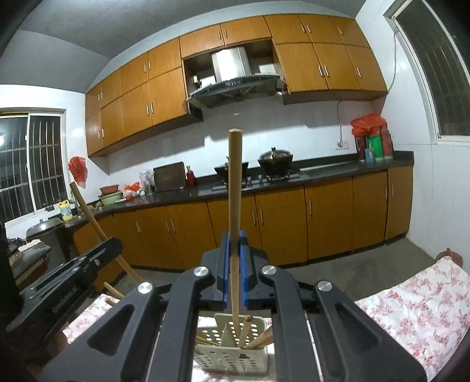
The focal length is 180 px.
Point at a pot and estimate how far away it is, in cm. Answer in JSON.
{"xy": [275, 162], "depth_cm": 143.3}
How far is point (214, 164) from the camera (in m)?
1.914
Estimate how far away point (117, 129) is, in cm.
164.7
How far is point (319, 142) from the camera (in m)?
1.681
